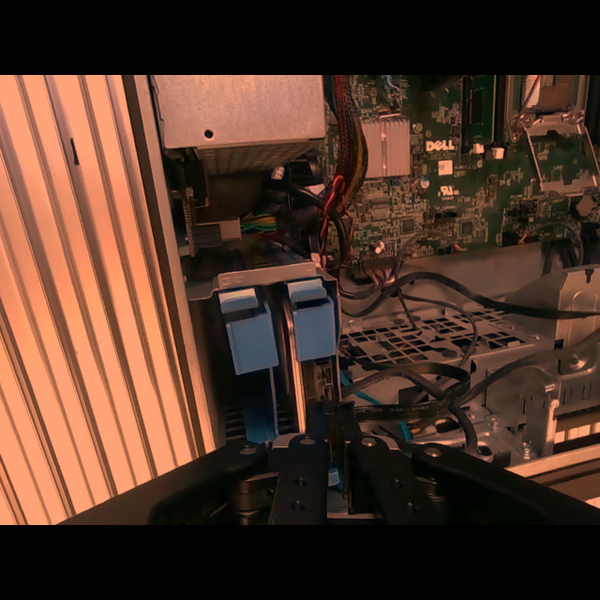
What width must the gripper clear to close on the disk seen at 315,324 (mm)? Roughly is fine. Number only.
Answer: 21
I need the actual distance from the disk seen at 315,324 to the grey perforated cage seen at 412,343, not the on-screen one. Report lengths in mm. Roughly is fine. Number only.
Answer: 153
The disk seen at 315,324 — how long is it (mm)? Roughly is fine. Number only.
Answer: 39
